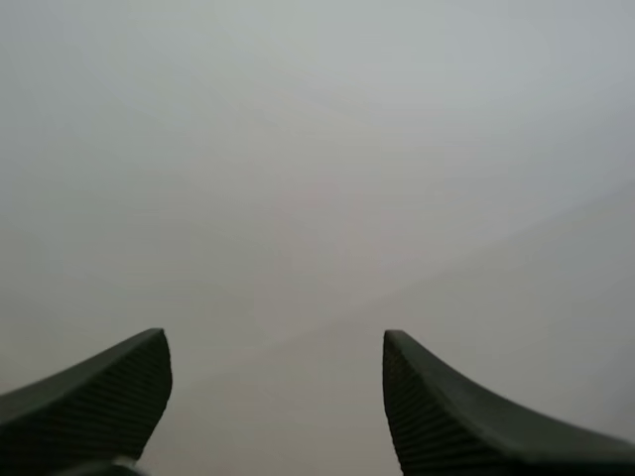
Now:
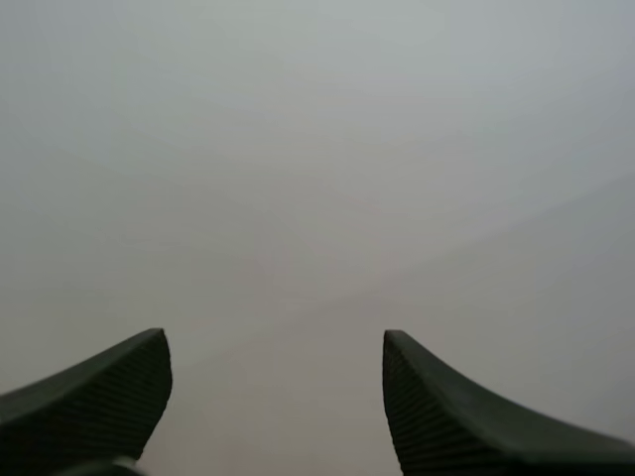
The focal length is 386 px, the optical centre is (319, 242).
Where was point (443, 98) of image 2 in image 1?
[405, 141]
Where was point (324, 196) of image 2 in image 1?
[299, 231]
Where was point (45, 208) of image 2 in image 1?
[28, 247]
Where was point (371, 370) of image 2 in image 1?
[348, 396]
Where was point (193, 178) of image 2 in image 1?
[175, 217]
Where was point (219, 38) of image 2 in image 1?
[199, 88]
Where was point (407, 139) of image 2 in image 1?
[374, 178]
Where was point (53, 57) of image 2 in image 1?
[40, 105]
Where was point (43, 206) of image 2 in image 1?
[26, 245]
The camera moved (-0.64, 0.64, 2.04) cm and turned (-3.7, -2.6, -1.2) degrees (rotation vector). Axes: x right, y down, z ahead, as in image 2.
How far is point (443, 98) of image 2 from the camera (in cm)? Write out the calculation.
Same point in image 1: (405, 141)
Lens distortion: small
With the camera's turn undone = (405, 141) rotated by (3.7, 2.6, 1.2) degrees = (428, 115)
Disparity in y = 115 - 98 = 17 px
Pixels from centre = 115 - 242 = -127 px
Depth = (focal length · move down - pixels from centre · move ahead) / disparity = (386 · 0.64 - (-127) · 2.04) / 17 = (247.04 - (-259.08)) / 17 = 506.12 / 17 = 29.8 cm
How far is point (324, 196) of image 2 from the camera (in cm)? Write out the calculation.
Same point in image 1: (299, 231)
Lens distortion: small
With the camera's turn undone = (299, 231) rotated by (3.7, 2.6, 1.2) degrees = (317, 206)
Disparity in y = 206 - 196 = 10 px
Pixels from centre = 206 - 242 = -36 px
Depth = (focal length · move down - pixels from centre · move ahead) / disparity = (386 · 0.64 - (-36) · 2.04) / 10 = (247.04 - (-73.44)) / 10 = 320.48 / 10 = 32.0 cm
